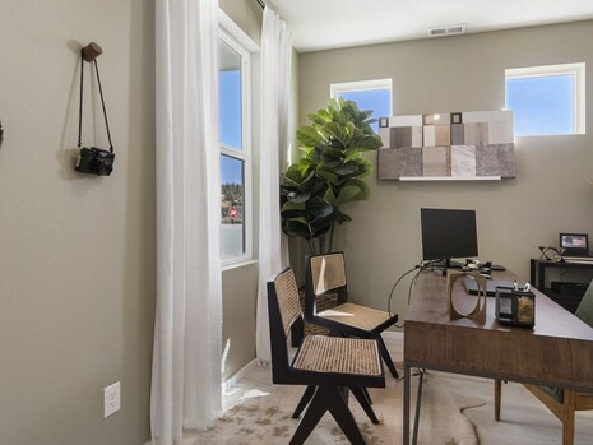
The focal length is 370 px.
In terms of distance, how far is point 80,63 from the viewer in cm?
148

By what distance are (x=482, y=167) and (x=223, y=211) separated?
7.32ft

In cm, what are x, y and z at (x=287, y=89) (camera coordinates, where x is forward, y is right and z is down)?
(319, -6, -113)

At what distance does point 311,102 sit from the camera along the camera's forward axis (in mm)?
3774

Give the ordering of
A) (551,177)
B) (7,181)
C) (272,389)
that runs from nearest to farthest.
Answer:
1. (7,181)
2. (272,389)
3. (551,177)

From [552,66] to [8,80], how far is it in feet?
12.2

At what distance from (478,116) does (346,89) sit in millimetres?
1305

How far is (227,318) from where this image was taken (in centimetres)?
253

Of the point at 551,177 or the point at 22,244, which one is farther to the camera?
the point at 551,177

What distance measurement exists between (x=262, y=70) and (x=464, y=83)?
183 cm

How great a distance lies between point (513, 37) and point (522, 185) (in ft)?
4.27

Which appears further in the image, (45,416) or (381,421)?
(381,421)

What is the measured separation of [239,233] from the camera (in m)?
2.94

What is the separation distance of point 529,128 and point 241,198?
257 centimetres

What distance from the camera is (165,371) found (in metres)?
1.72

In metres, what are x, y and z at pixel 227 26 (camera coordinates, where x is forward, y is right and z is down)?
(2.64, -0.47, -1.36)

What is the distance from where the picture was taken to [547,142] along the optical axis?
3.01 meters

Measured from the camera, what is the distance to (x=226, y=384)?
2.48 meters

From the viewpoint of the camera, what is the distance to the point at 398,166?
3.37 metres

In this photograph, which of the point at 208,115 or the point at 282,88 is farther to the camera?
the point at 282,88

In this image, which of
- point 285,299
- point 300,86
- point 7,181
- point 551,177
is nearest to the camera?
point 7,181

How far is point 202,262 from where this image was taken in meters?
1.97

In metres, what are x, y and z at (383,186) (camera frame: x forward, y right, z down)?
(3.47, 0.84, -0.34)
